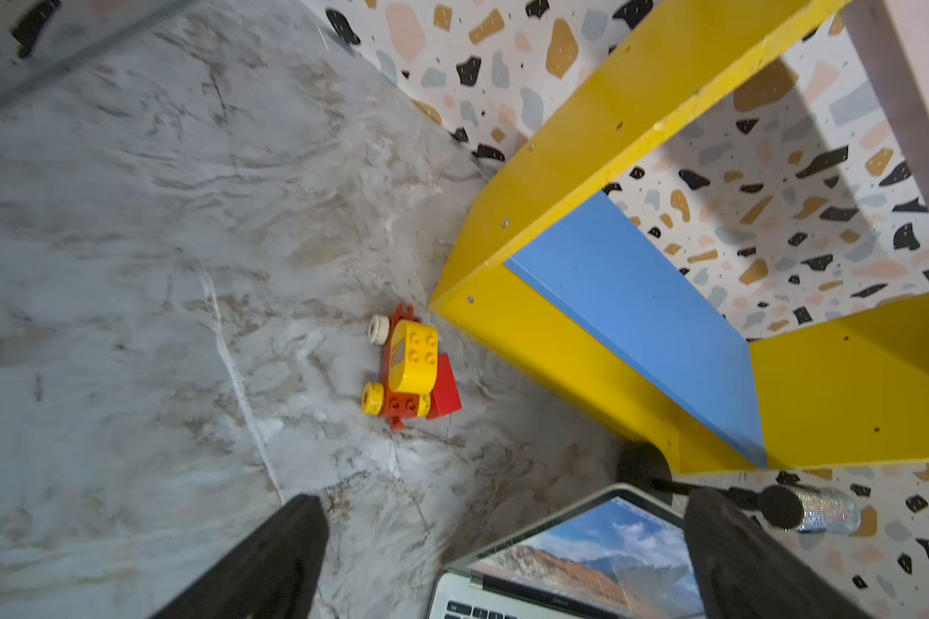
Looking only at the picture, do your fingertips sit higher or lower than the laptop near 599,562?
higher
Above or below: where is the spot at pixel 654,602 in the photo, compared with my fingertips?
below
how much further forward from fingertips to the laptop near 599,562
roughly 12.9 cm
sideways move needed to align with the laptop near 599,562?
8.1 cm to the right
